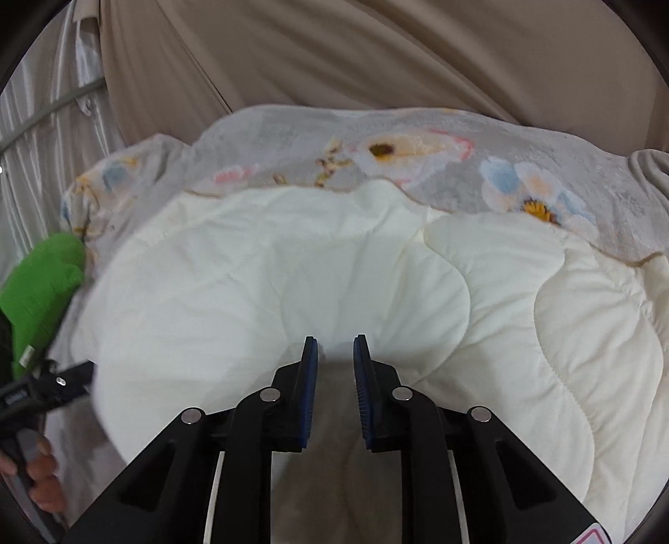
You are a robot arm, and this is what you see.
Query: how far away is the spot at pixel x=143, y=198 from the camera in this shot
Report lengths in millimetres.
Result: 458 mm
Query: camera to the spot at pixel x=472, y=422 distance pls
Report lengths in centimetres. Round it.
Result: 7 cm
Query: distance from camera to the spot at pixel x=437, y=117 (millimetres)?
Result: 363 mm
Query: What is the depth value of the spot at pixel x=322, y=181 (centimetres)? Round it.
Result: 33 cm
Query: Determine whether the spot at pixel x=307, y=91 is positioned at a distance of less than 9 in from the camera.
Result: no
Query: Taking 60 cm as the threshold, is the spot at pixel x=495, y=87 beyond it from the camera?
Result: no
